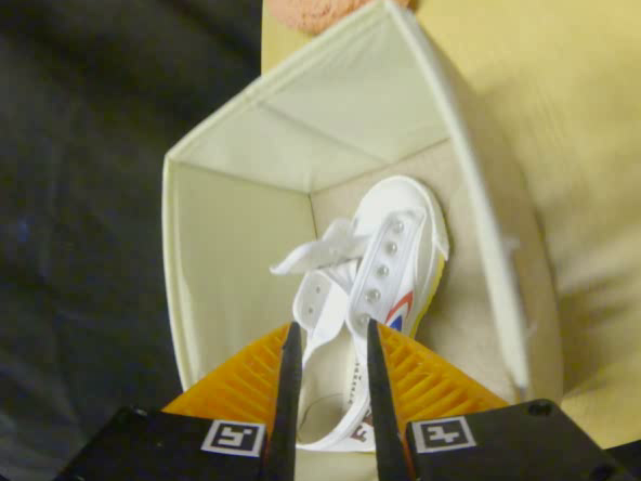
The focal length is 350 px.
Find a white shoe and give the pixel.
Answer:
(394, 246)

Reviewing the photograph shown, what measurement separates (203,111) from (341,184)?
0.33 m

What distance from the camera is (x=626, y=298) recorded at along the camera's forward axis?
0.576 ft

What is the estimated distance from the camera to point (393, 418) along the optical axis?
86mm

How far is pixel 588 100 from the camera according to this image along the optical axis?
192 mm

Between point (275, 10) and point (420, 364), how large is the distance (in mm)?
409

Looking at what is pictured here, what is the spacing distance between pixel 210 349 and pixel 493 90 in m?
0.31

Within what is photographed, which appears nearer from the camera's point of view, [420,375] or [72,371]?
[420,375]

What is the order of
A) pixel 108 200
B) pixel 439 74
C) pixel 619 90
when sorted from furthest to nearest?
pixel 108 200
pixel 619 90
pixel 439 74

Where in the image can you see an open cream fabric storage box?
(470, 138)

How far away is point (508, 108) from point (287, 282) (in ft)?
0.79

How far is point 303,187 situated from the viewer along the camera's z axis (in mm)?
326

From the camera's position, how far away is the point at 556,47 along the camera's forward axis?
20.3cm

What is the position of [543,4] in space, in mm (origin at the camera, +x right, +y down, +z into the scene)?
(201, -236, 202)

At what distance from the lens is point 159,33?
1.428 ft

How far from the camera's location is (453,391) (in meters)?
0.10

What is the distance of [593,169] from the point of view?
195 mm

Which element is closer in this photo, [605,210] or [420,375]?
[420,375]

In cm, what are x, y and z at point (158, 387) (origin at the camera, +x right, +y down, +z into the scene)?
(-22.3, 24.0, 41.8)
